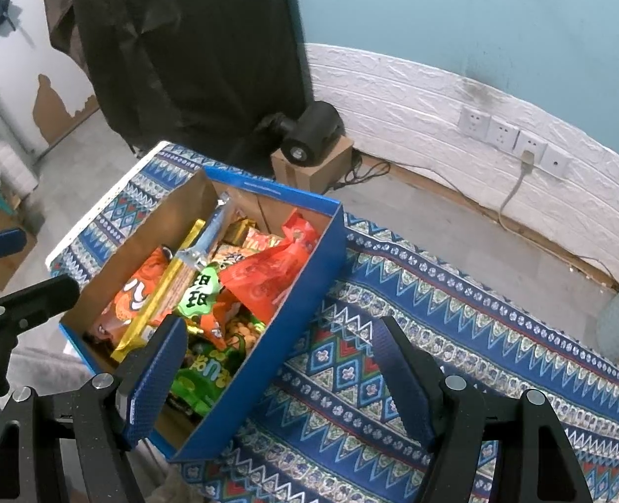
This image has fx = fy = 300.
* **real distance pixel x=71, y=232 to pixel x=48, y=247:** 878mm
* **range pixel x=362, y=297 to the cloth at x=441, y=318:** 107mm
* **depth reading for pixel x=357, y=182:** 1005mm
